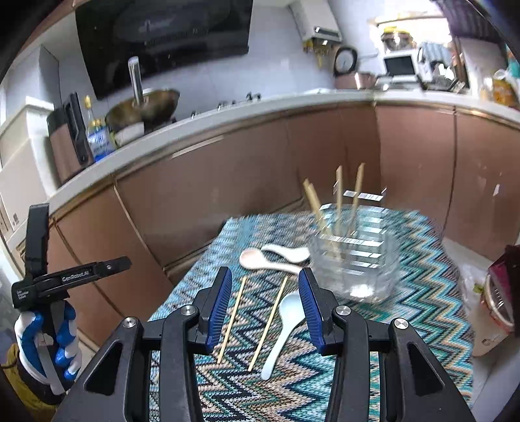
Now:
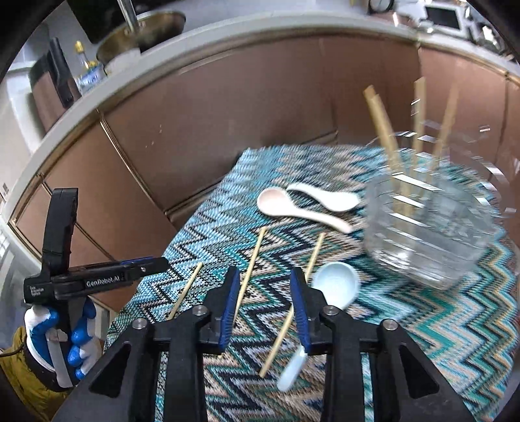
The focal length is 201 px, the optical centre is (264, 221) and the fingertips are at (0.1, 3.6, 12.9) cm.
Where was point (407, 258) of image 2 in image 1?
[341, 285]
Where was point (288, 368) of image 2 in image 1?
[266, 364]
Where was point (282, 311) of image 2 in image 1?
[261, 328]
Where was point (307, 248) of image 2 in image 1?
[276, 287]
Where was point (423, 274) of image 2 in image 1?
[357, 294]
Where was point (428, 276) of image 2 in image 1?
[360, 295]
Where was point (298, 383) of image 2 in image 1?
[275, 373]
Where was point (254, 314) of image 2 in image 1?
[241, 332]
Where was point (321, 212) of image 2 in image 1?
[286, 263]
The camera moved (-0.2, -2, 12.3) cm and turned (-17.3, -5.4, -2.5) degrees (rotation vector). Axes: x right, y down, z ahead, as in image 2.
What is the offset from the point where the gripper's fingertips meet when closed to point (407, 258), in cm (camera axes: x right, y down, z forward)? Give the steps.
In image 1: (341, 285)
Lens distortion: too large to triangulate
Depth: about 15.8 cm
Right of the camera: about 14.1 cm
Down from the camera: about 3.7 cm
Offset = (right, down, depth) - fingertips = (14.1, 3.7, 15.8) - (0.1, 3.6, 12.9) = (14.0, 0.1, 2.9) cm
If I closed now, would that point be between the fingertips? no
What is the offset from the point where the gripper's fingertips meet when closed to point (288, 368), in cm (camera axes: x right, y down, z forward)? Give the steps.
In image 1: (266, 364)
Lens distortion: large, but it has little effect on this depth
With the camera's turn undone = (266, 364) rotated by (17.3, 5.4, 2.5) degrees = (279, 287)
Shift in y = 287 - 368 = -81 px
Pixels from centre = 287 - 221 = 66 px
Depth = (focal length * move down - pixels from centre * move ahead) / shift = (201 * (-2) - 66 * 12.3) / (-81) = (-402 - 811.8) / (-81) = -1213.8 / (-81) = 15.0 cm
Right of the camera: about 2.2 cm
Down from the camera: about 13.9 cm
Offset = (right, down, depth) - fingertips = (2.2, 13.9, 15.0) - (0.1, 3.6, 12.9) = (2.1, 10.3, 2.1) cm
If I closed now, would that point be between the fingertips? no
